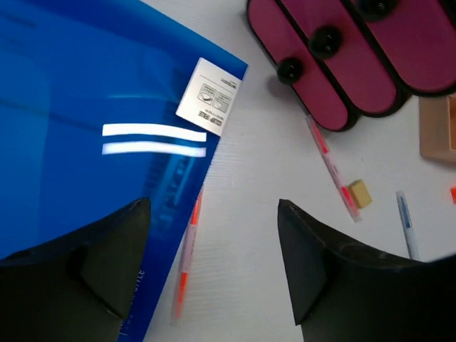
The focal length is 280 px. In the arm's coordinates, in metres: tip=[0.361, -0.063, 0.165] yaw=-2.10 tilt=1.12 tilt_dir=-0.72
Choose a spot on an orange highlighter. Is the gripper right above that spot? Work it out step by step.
Orange highlighter: pixel (190, 233)
Spot straight below the gripper: (167, 216)
Error right in the picture ≈ 0.026 m
Error up in the picture ≈ -0.016 m
Picture right, in the arm's axes = (cos(yaw), sin(yaw)) = (cos(-2.10), sin(-2.10)) = (-0.505, -0.863)
Picture up, in the arm's axes = (-sin(yaw), cos(yaw)) = (0.863, -0.505)
Move = error right × picture right + error up × picture up = 0.026 × (-0.505, -0.863) + (-0.016) × (0.863, -0.505) = (-0.027, -0.014) m
Goal = tip + move = (0.361, -0.063) + (-0.027, -0.014) = (0.334, -0.077) m
Length of the move = √((-0.027)² + (-0.014)²) = 0.030 m
Lined up (within 0.02 m)? 0.030 ≥ 0.02, so no
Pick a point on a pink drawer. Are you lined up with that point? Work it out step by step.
Pink drawer: pixel (274, 31)
Spot straight below the gripper: (167, 216)
Error right in the picture ≈ 0.106 m
Error up in the picture ≈ 0.208 m
Picture right, in the arm's axes = (cos(yaw), sin(yaw)) = (cos(-2.10), sin(-2.10)) = (-0.505, -0.863)
Picture up, in the arm's axes = (-sin(yaw), cos(yaw)) = (0.863, -0.505)
Move = error right × picture right + error up × picture up = 0.106 × (-0.505, -0.863) + 0.208 × (0.863, -0.505) = (0.126, -0.197) m
Goal = tip + move = (0.361, -0.063) + (0.126, -0.197) = (0.487, -0.260) m
Length of the move = √(0.126² + (-0.197)²) = 0.234 m
Lined up (within 0.02 m)? 0.234 ≥ 0.02, so no
